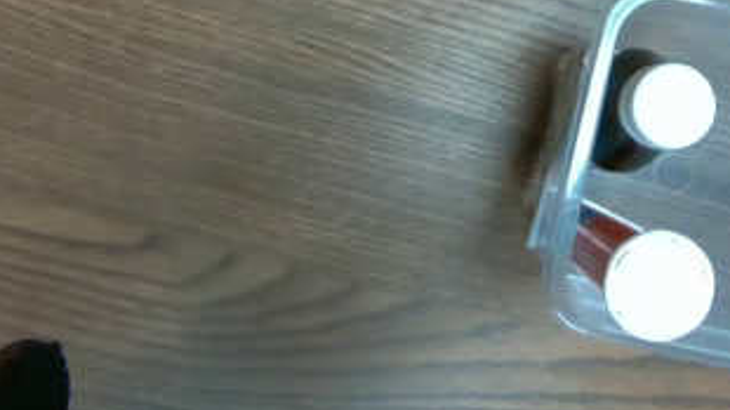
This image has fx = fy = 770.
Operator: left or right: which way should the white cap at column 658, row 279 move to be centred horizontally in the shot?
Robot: Left.
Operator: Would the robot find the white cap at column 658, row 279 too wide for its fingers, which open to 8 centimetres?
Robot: No.
